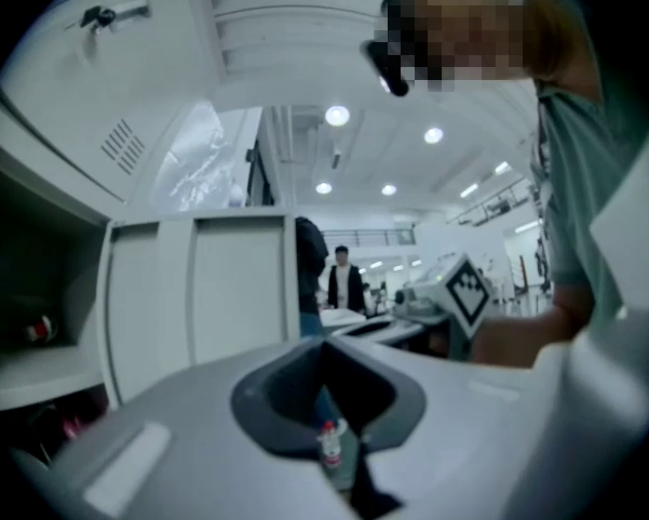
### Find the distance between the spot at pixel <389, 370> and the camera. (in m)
Roughly 0.057 m.

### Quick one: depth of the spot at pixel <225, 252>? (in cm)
Roughly 14.8 cm.

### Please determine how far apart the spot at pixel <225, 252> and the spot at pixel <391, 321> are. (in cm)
Roughly 20.5 cm.

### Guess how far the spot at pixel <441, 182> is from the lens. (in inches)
Roughly 223.6 in.

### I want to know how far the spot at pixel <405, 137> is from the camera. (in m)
Roughly 3.948 m.

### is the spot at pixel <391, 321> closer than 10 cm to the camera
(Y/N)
N.

